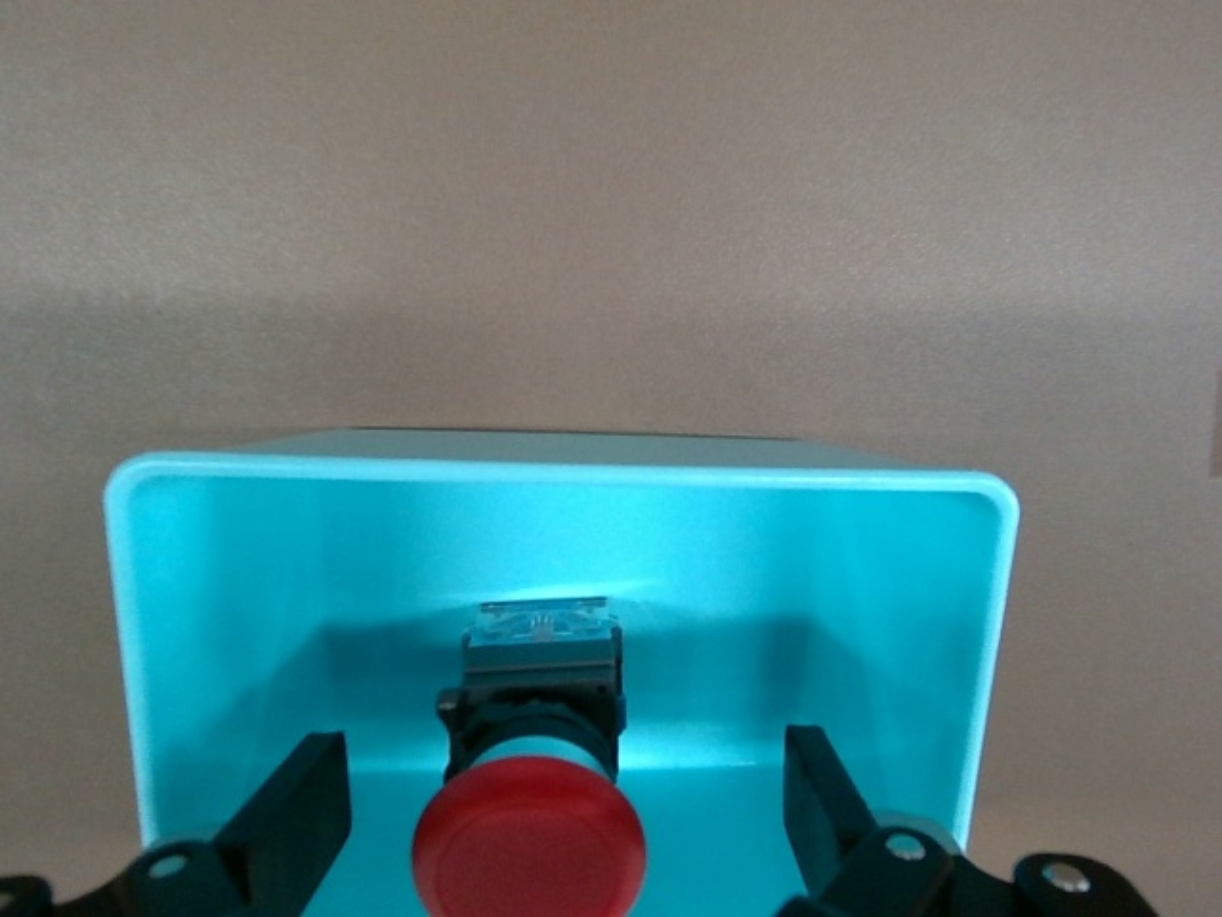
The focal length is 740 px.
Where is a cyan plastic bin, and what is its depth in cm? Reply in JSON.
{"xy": [302, 577], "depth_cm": 18.4}
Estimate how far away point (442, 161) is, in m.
0.17
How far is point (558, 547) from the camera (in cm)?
19.6
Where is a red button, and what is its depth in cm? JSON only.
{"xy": [531, 835], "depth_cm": 11.9}
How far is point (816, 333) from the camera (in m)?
0.18
